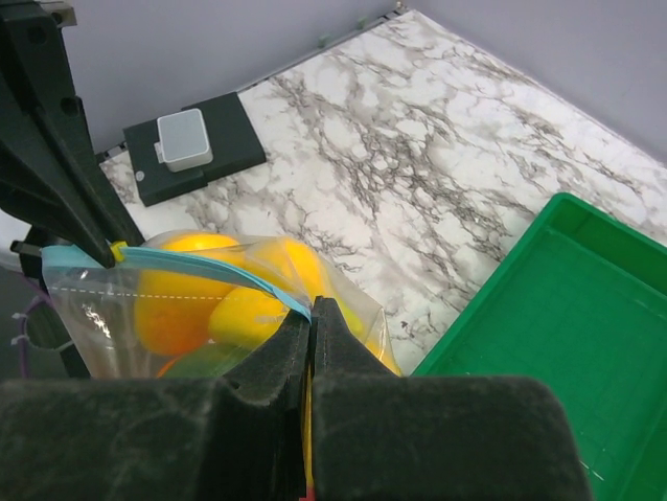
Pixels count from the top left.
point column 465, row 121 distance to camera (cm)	69.6
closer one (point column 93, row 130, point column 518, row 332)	point column 518, row 332
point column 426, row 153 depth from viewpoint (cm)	66.2
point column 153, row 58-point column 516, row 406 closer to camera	point column 516, row 406
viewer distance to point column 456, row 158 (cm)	65.4
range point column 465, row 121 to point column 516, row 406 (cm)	73.5
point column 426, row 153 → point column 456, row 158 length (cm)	4.9
